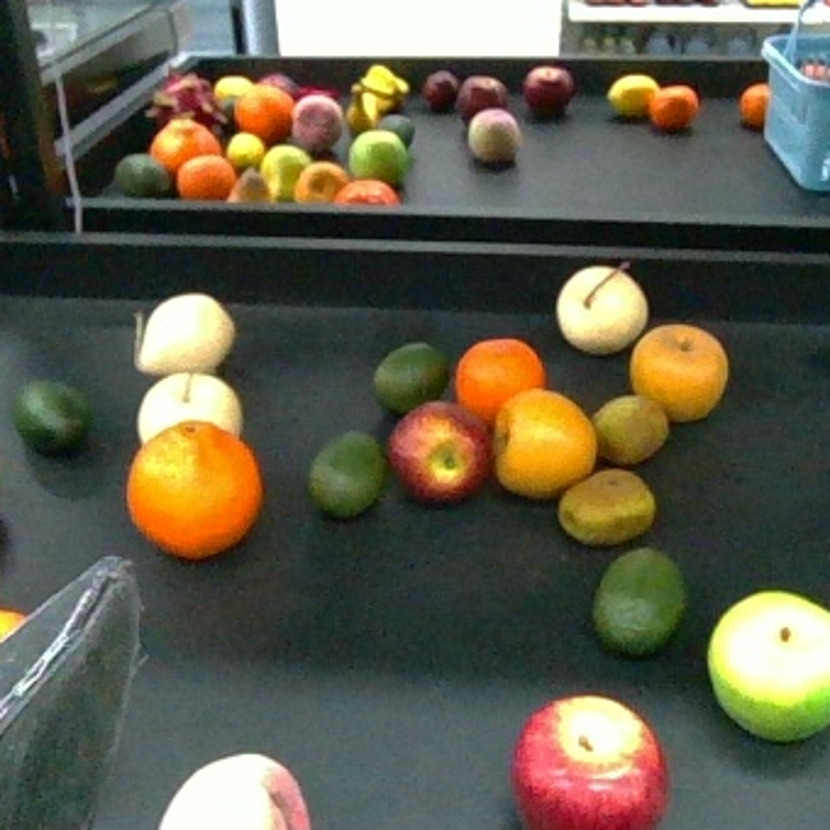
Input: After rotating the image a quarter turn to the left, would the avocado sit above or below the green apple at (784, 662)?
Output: below
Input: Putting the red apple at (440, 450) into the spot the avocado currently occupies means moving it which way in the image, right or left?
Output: right
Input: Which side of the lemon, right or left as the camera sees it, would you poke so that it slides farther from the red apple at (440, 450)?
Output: left
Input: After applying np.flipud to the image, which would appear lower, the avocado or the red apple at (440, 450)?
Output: the red apple
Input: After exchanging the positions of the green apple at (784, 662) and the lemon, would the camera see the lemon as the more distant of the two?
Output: no
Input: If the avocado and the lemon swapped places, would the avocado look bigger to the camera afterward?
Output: no
